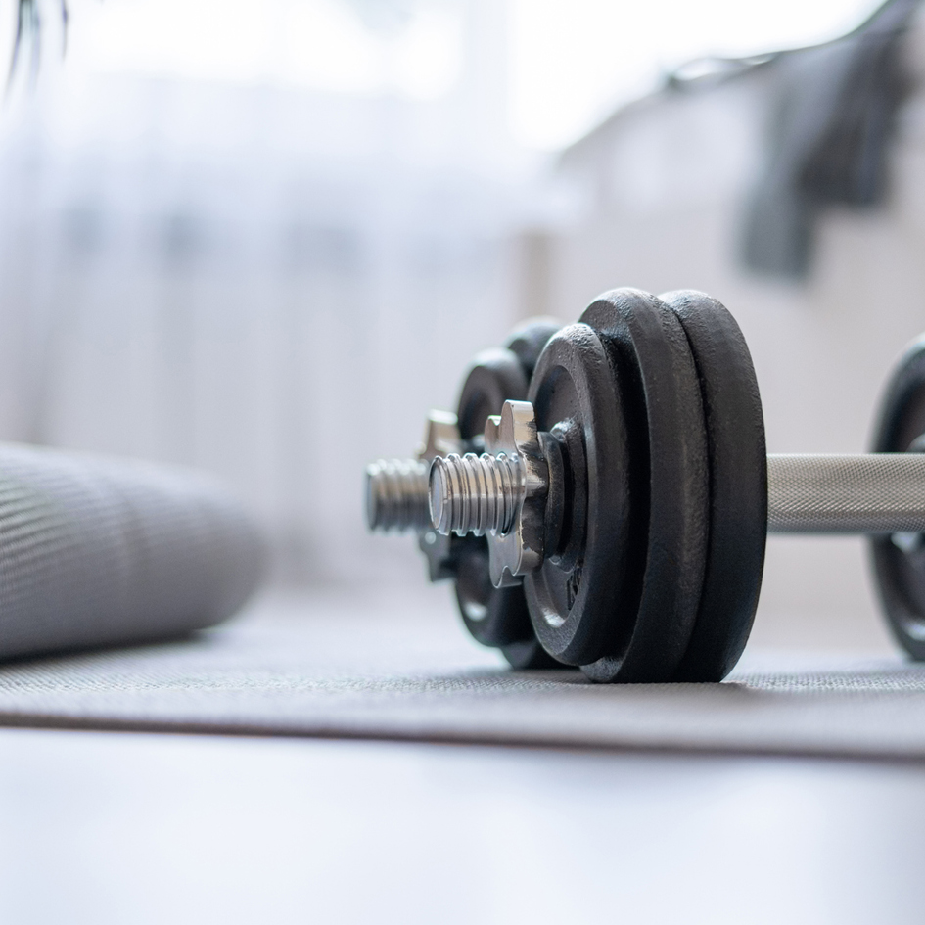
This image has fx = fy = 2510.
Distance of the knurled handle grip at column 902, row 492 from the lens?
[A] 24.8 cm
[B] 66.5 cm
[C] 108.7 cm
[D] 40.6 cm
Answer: [C] 108.7 cm
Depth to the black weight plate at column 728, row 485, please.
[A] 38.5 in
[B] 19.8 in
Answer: [A] 38.5 in
